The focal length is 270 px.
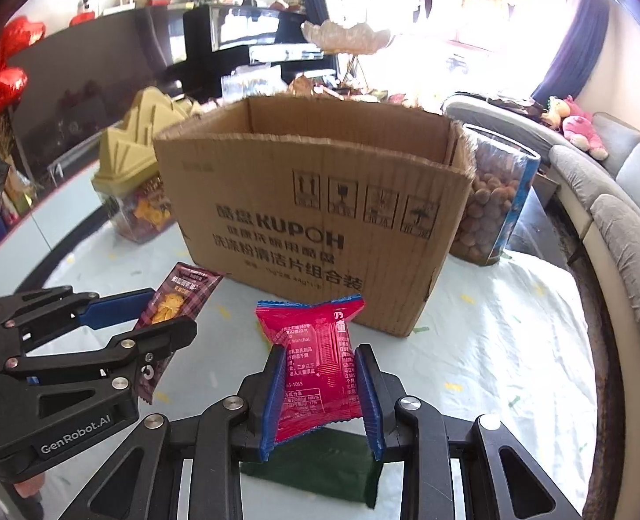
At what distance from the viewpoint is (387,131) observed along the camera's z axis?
241mm

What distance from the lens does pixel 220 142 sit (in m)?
0.15

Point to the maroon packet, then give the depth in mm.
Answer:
(176, 303), 147 mm

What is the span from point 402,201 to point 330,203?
0.134ft

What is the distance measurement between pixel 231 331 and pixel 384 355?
131mm

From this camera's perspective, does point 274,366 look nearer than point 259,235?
Yes

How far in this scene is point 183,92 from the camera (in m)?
1.46

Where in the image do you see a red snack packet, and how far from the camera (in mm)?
[317,372], 107 mm

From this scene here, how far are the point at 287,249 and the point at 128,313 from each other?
0.394ft

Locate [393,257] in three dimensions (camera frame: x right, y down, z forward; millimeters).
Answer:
(44, -2, 159)

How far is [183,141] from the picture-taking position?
0.16 meters

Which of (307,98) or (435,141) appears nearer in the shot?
(435,141)

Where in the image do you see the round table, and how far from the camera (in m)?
[514,350], 0.197 m

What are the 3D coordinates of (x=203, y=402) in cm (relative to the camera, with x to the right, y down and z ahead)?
(-9.0, 10.7, 17.3)

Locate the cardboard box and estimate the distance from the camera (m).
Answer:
(317, 222), 0.166 m

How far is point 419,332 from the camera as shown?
0.717 ft

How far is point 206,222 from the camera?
8.40 inches

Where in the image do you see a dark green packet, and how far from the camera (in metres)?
(317, 468), 0.133 metres

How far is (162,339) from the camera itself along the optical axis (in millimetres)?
119

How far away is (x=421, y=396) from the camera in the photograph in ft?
0.58

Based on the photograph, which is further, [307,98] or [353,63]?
[353,63]

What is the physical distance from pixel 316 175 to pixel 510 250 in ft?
1.02
